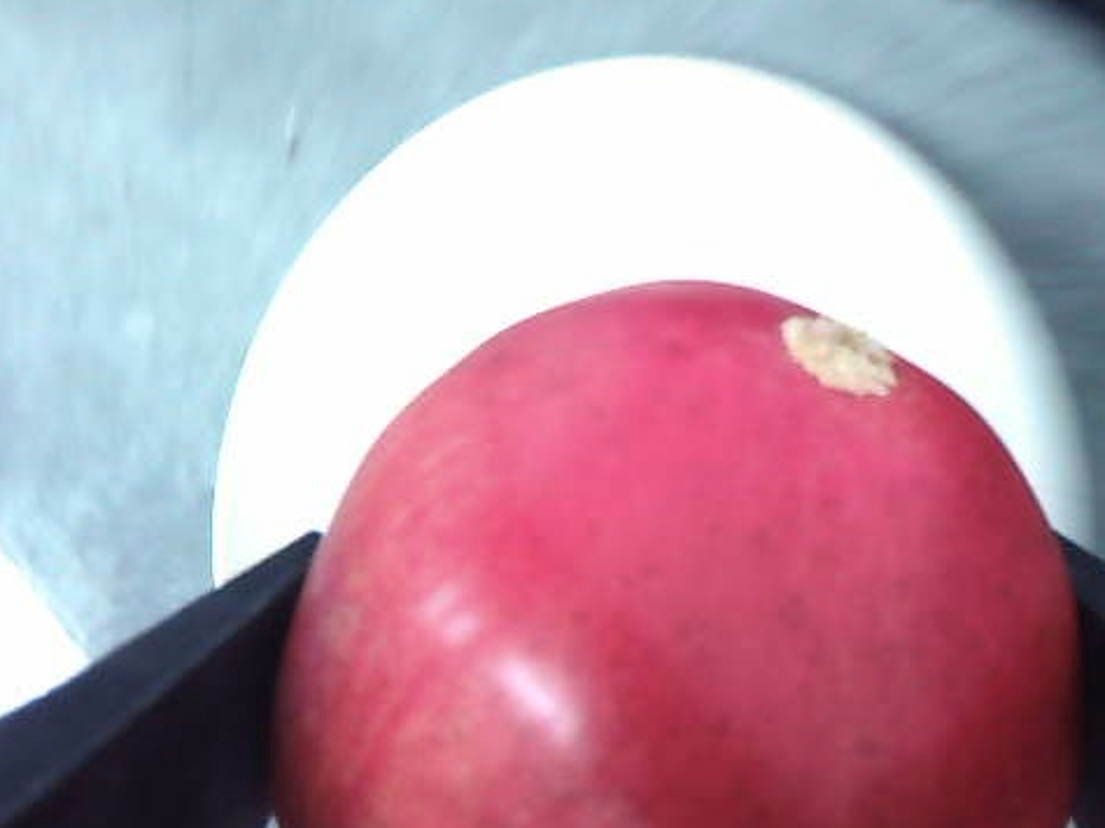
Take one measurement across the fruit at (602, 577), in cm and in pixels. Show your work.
True span ~ 6.9 cm
Endpoints: (308, 577), (1066, 577)
Span in the image = 1066 - 308 = 758 px
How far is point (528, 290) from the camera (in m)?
0.278
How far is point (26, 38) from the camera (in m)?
0.374
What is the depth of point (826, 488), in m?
0.083
